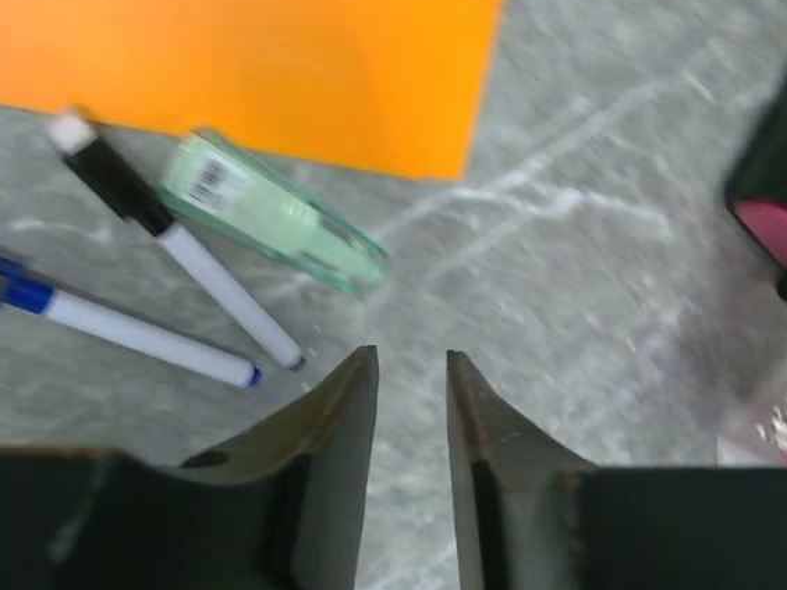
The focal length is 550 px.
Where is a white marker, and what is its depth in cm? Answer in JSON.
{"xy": [89, 156], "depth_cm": 14.6}
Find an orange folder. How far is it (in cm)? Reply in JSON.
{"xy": [343, 61], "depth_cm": 18.2}
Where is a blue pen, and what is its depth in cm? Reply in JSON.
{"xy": [14, 288], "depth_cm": 15.0}
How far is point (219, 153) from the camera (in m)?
0.16
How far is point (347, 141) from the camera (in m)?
0.19
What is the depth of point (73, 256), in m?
0.16
